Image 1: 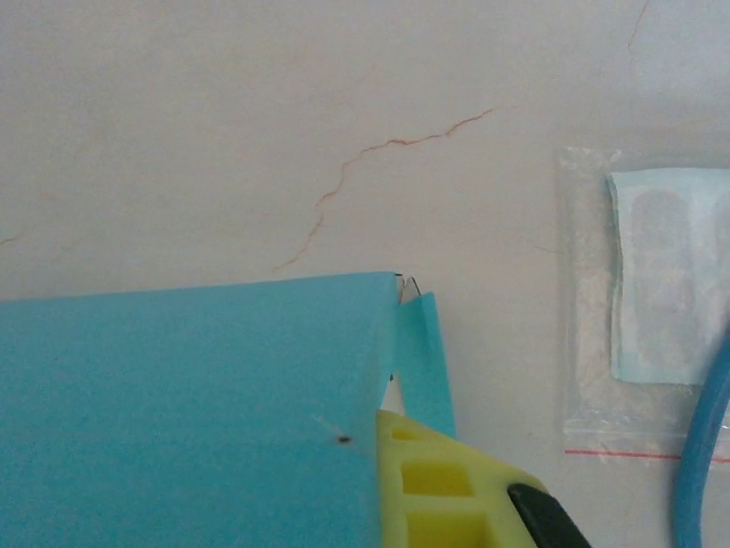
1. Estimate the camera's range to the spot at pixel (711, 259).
The spot at pixel (711, 259) sits about 18.0 cm away.
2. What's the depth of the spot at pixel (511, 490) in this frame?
Roughly 6.3 cm from the viewpoint.
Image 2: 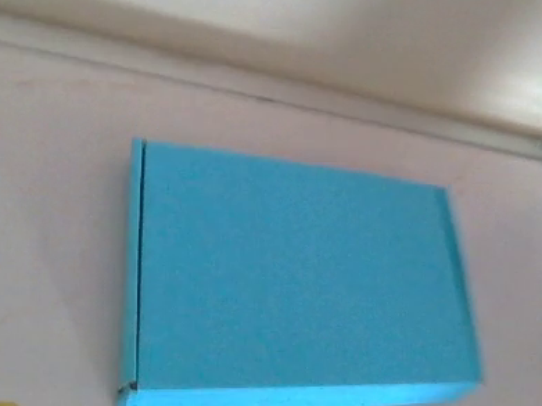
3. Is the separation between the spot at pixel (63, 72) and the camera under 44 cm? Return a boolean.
True
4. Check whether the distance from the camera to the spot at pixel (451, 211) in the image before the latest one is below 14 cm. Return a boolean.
False
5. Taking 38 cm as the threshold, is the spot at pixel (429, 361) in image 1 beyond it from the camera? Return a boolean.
False
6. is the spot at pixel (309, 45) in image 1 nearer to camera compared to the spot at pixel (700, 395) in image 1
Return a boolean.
False
